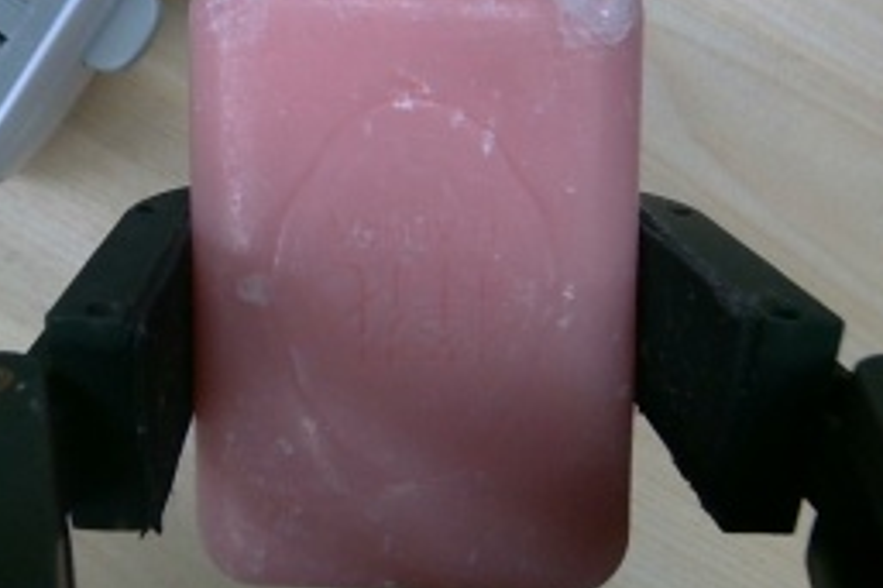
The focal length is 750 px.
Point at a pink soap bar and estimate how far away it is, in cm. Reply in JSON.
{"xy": [417, 77], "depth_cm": 7.9}
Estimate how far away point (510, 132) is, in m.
0.08
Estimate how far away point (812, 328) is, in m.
0.07
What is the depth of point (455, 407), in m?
0.08
